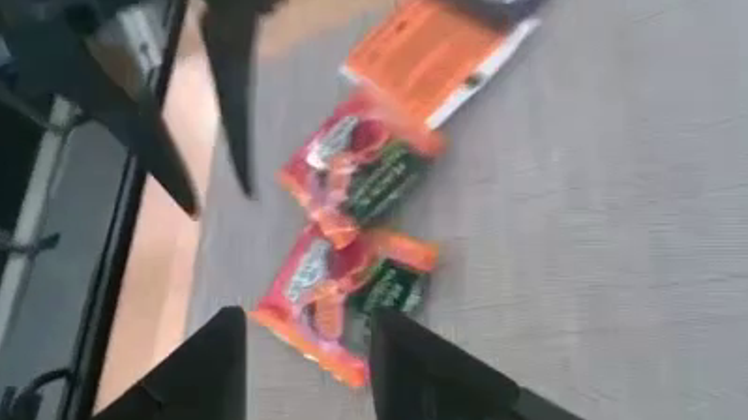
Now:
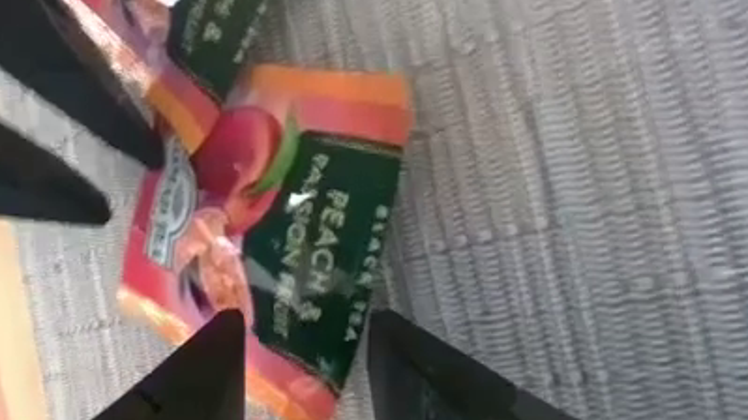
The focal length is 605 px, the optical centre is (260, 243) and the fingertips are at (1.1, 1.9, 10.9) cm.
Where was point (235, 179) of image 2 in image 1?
[349, 269]
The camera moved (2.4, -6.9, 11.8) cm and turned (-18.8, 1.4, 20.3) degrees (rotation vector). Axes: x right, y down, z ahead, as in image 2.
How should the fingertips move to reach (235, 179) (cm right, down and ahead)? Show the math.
Match in image 1: (349, 269)
Lens distortion: small
Without the rotation = (349, 269) rotated by (18.8, -1.4, -20.3) degrees = (306, 38)
Shift in y = 38 - 179 = -141 px
Pixels from centre = 38 - 243 = -205 px
Depth = (focal length * move down - pixels from centre * move ahead) / shift = (605 * (-6.9) - (-205) * 11.8) / (-141) = (-4174.5 - (-2419)) / (-141) = -1755.5 / (-141) = 12.5 cm
Right of the camera = (x - centre x) * depth / focal length = (235 - 260) * 12.5 / 605 = -0.5 cm
Down from the camera = (y - centre y) * depth / focal length = (179 - 243) * 12.5 / 605 = -1.3 cm
From the fingertips = (right, down, depth) - fingertips = (-0.5, -1.3, 12.5) - (1.1, 1.9, 10.9) = (-1.6, -3.2, 1.6) cm
Would closing now pinch that exact spot? no
